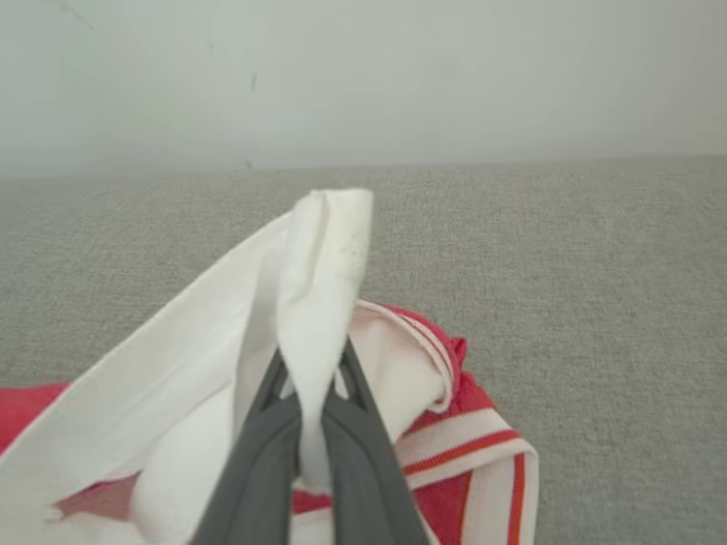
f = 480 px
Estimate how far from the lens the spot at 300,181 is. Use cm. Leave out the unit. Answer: 32.9
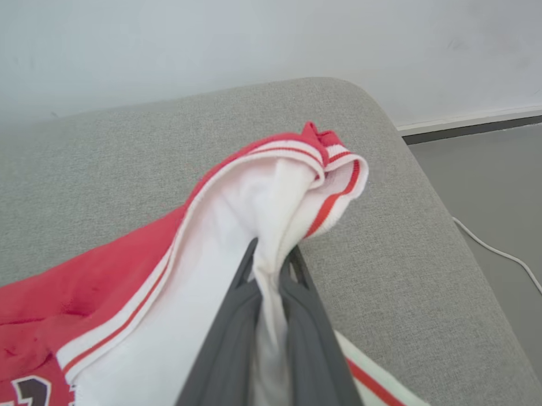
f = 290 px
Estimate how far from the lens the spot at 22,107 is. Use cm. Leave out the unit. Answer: 47.8
